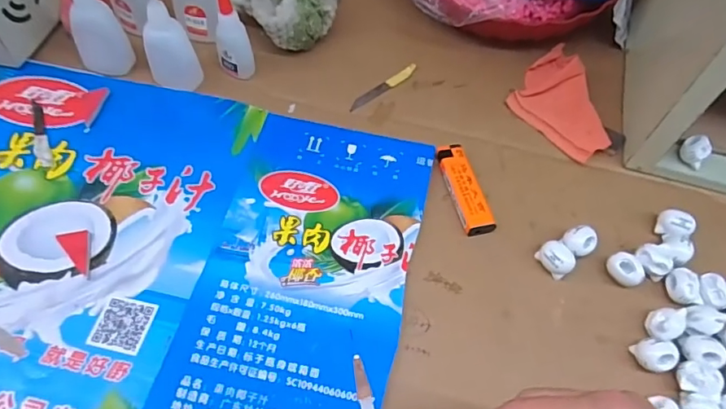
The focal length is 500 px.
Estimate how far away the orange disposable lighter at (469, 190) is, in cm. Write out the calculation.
Opposite edges: (446, 145), (482, 234)
Actual size across the line of sight ≈ 7.7 cm
Size in the image = √((482 − 446)² + (234 − 145)²) = 96 px
Distance from the camera = focal length × actual size ÷ size in the image = 500 × 7.7 ÷ 96 = 40.1 cm
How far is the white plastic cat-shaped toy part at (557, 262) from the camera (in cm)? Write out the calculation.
Opposite edges: (543, 243), (569, 272)
Actual size across the line of sight ≈ 2.9 cm
Size in the image = √((569 − 543)² + (272 − 243)²) = 39 px
Distance from the camera = focal length × actual size ÷ size in the image = 500 × 2.9 ÷ 39 = 37.2 cm
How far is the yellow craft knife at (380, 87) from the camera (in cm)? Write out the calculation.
Opposite edges: (349, 109), (416, 66)
Actual size across the line of sight ≈ 7.5 cm
Size in the image = √((416 − 349)² + (109 − 66)²) = 80 px
Distance from the camera = focal length × actual size ÷ size in the image = 500 × 7.5 ÷ 80 = 46.9 cm
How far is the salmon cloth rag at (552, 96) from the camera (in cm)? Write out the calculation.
Opposite edges: (526, 71), (611, 143)
Actual size across the line of sight ≈ 10.1 cm
Size in the image = √((611 − 526)² + (143 − 71)²) = 111 px
Distance from the camera = focal length × actual size ÷ size in the image = 500 × 10.1 ÷ 111 = 45.5 cm
